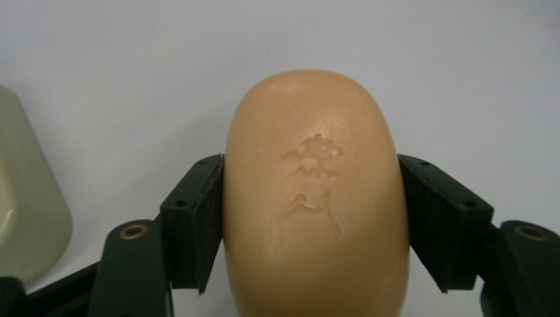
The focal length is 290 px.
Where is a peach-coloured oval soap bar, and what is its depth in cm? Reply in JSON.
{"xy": [316, 229], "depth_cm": 7.3}
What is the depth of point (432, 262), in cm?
7.6
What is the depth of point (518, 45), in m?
0.20
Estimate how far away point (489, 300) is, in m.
0.07
